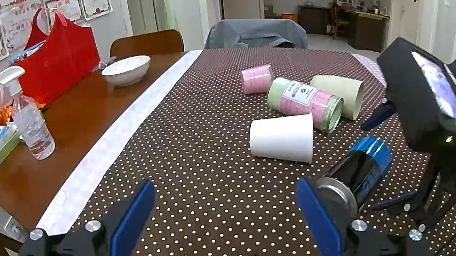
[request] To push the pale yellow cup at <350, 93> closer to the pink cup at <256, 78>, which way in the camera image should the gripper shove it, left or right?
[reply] Left.
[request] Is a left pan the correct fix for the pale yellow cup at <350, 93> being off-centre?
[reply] No.
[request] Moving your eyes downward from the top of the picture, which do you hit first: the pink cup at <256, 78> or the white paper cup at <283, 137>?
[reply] The pink cup.
